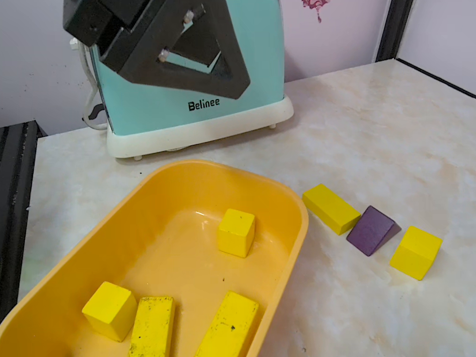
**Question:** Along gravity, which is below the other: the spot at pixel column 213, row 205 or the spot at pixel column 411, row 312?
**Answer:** The one that's lower is the spot at pixel column 411, row 312.

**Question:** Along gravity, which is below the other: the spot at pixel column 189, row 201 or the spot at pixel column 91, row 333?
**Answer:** Of the spot at pixel column 189, row 201 and the spot at pixel column 91, row 333, the spot at pixel column 91, row 333 is lower.

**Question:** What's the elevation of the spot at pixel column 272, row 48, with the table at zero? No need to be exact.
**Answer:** Measured up from the table, the spot at pixel column 272, row 48 is at 11 cm.

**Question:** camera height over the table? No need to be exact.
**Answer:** The lens's height over the table is 26 cm.

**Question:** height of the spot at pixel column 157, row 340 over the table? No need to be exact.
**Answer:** Relative to the table, the height of the spot at pixel column 157, row 340 is 2 cm.

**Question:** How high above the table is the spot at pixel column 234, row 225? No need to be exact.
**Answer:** Measured up from the table, the spot at pixel column 234, row 225 is at 3 cm.

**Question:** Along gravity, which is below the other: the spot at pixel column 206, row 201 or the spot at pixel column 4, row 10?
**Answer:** Of the spot at pixel column 206, row 201 and the spot at pixel column 4, row 10, the spot at pixel column 206, row 201 is lower.

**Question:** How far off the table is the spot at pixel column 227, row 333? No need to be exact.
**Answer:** Measured up from the table, the spot at pixel column 227, row 333 is at 3 cm.

